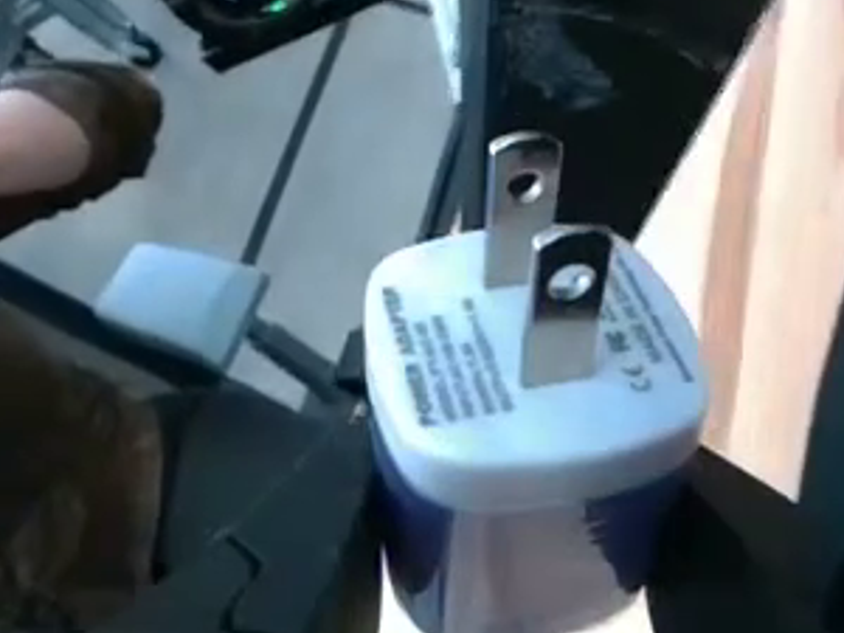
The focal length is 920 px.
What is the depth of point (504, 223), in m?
0.09
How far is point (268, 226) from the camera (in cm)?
214.3
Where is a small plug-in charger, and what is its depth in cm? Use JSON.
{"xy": [516, 451], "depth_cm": 7.4}
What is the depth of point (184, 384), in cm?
88.7
